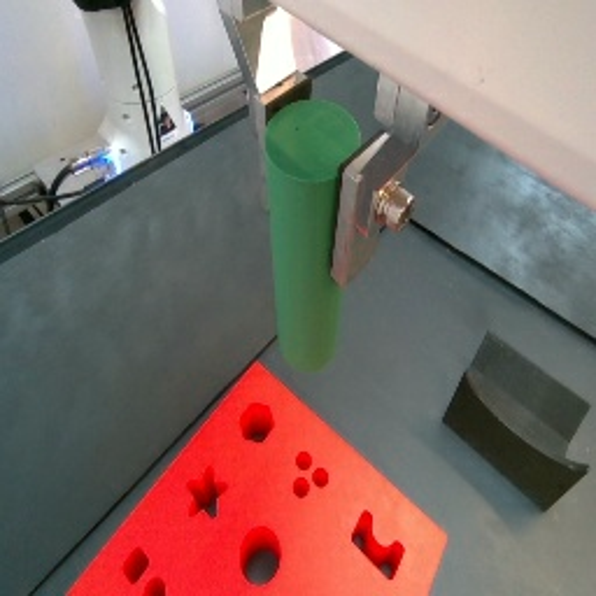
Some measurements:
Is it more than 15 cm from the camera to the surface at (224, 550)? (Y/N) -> Y.
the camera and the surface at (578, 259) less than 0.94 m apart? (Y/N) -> Y.
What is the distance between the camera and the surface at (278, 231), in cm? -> Somewhere near 13.4 cm.
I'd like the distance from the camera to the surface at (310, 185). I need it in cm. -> Depth: 11.4 cm.
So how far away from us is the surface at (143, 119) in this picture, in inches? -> I'd estimate 21.0 in.
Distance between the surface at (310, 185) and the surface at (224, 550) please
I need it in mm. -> Straight line: 279 mm.
